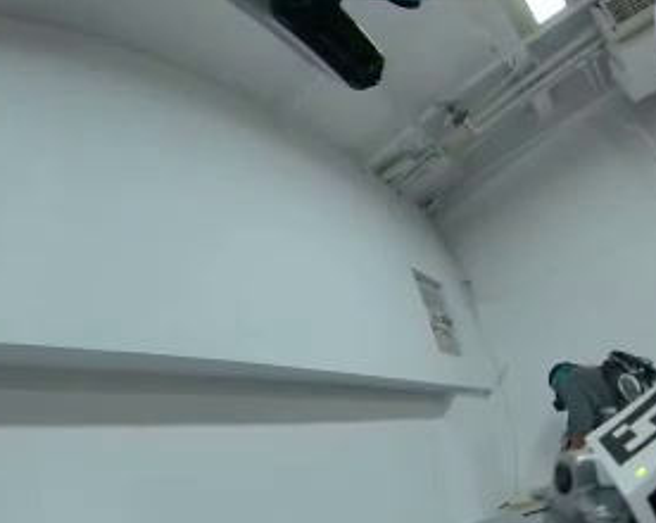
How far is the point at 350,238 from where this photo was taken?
70.61 inches

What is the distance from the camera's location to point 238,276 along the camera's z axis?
110.9cm

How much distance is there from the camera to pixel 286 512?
90.8 centimetres

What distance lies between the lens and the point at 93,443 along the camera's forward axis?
0.634m

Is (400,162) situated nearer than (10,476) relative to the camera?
No

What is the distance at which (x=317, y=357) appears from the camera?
1171 mm

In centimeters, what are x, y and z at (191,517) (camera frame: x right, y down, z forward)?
(-31.3, 63.1, 69.7)

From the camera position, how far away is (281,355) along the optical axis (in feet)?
3.463

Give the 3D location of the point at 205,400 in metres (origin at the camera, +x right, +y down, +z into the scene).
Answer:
(-0.335, 0.384, 0.924)

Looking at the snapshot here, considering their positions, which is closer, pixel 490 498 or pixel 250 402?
pixel 250 402

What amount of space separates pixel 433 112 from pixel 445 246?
101.7 centimetres

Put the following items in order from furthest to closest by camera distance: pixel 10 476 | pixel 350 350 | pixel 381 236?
1. pixel 381 236
2. pixel 350 350
3. pixel 10 476

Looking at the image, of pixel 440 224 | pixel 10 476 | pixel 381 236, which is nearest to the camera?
pixel 10 476

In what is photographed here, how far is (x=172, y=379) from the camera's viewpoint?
2.904 ft

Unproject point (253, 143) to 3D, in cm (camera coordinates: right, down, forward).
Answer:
(-30.6, -53.2, 165.8)

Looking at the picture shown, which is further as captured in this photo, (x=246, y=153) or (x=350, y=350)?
(x=246, y=153)

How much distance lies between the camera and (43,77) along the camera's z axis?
103.8 cm

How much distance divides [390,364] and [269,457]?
2.263ft

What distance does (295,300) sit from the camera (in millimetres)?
1248

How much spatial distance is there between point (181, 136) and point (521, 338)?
2.285 meters

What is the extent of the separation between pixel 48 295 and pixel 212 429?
1.872ft

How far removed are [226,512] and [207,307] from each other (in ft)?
1.897

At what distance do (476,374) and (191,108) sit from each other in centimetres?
208.8
